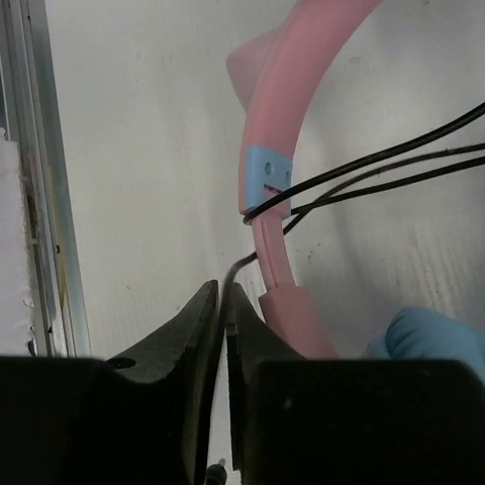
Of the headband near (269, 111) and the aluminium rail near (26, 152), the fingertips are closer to the headband.
